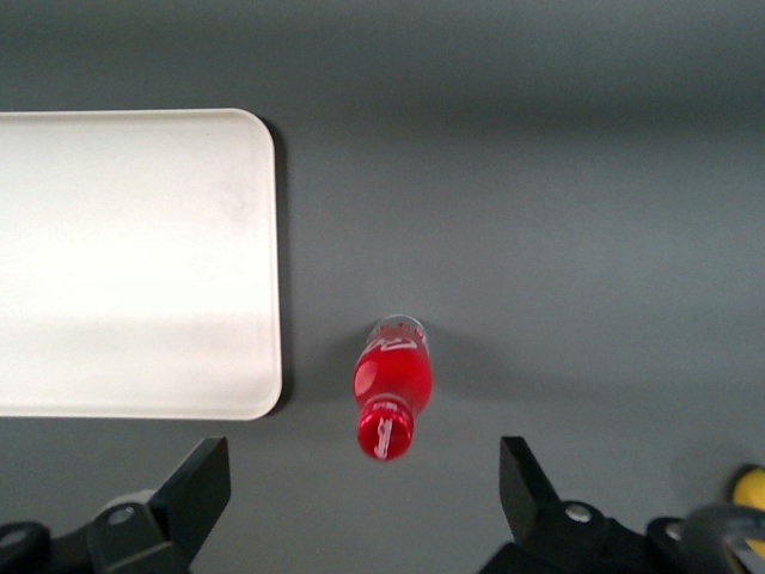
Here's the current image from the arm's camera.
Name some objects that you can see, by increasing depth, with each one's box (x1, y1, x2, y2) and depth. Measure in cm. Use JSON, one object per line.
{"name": "red soda bottle", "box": [353, 315, 432, 460], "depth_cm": 26.4}
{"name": "white tray", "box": [0, 110, 281, 420], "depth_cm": 40.3}

